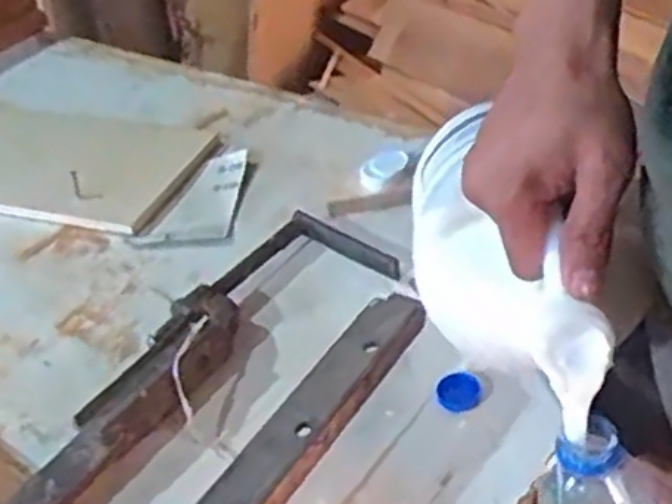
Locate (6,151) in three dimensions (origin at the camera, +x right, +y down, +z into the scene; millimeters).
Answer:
(-344, -106, 897)

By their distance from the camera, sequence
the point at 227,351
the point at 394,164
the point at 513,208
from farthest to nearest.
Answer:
the point at 394,164 > the point at 227,351 > the point at 513,208

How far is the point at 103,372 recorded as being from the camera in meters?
0.667

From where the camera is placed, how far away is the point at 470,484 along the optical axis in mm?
533

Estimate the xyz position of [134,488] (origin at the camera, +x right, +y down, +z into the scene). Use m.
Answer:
(-0.136, 0.160, 0.571)

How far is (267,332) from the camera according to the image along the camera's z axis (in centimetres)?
66.1

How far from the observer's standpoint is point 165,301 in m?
0.714

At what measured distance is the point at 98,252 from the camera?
2.549 ft

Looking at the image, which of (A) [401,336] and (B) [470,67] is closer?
(A) [401,336]

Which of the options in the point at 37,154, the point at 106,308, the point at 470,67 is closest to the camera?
the point at 106,308

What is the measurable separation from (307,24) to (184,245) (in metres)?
1.058

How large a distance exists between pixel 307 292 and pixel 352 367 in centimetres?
15.6

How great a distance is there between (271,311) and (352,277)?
7.4 cm

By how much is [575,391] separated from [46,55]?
3.105 feet

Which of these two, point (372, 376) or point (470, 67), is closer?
point (372, 376)

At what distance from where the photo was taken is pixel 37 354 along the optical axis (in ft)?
2.244

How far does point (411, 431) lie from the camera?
56.8 centimetres

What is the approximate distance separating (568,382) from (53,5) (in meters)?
2.018

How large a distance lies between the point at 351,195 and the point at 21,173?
35.2cm

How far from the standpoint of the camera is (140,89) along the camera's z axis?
3.228 ft

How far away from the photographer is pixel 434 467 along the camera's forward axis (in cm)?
54.8

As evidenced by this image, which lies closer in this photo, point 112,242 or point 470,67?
point 112,242

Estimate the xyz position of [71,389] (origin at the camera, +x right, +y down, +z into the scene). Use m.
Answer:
(-0.204, 0.107, 0.656)
